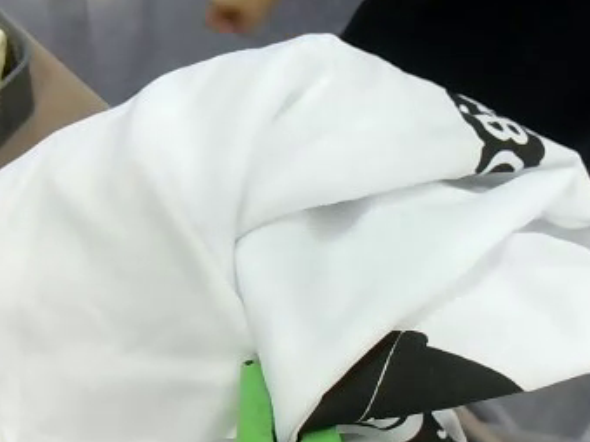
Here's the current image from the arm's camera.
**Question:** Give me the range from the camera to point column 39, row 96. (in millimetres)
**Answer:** 633mm

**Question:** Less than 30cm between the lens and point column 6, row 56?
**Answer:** No

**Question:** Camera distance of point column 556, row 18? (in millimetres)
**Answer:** 473mm

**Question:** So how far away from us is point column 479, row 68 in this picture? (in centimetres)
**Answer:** 56.5cm

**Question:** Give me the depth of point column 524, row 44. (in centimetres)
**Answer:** 51.3cm

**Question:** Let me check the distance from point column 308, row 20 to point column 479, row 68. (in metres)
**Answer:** 1.220m

